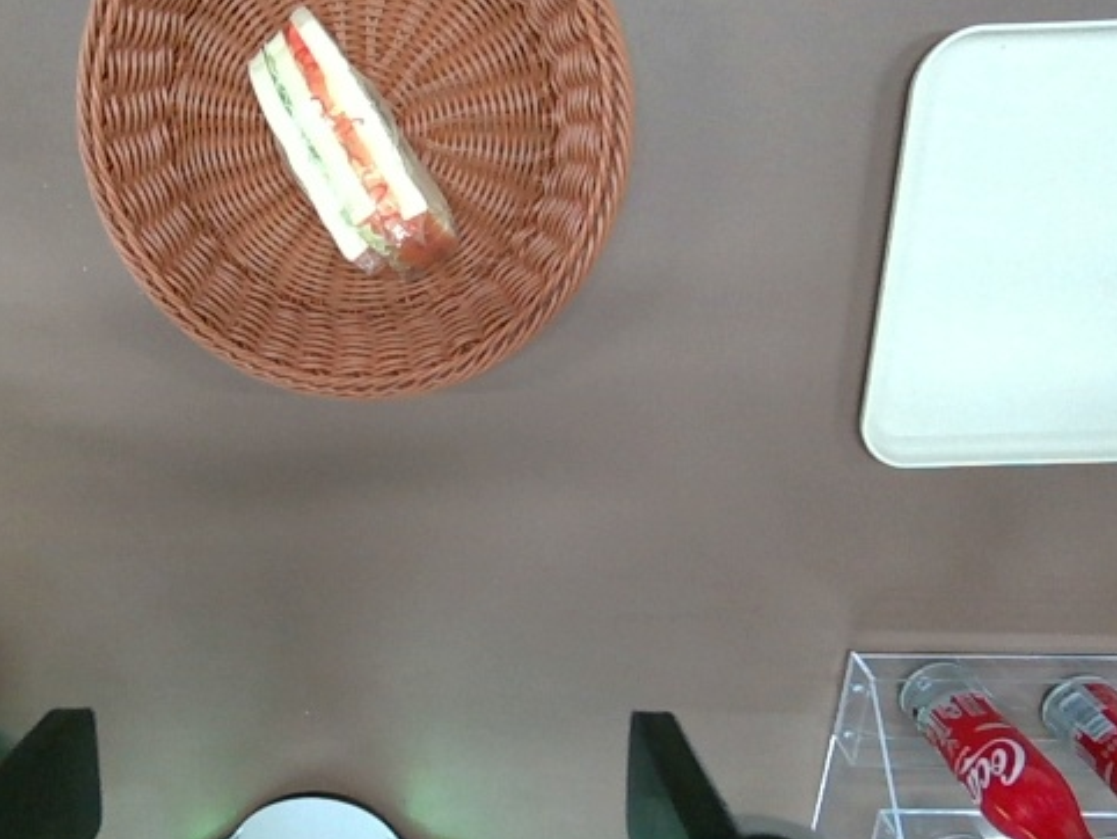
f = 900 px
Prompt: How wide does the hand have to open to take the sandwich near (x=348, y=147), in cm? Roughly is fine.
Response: approx. 5 centimetres

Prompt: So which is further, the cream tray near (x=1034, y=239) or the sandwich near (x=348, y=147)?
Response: the cream tray

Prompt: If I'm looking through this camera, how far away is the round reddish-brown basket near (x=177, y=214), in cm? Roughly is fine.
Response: approx. 52 centimetres

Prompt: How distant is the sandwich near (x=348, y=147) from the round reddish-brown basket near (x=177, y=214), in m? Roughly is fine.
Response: approx. 0.14 metres

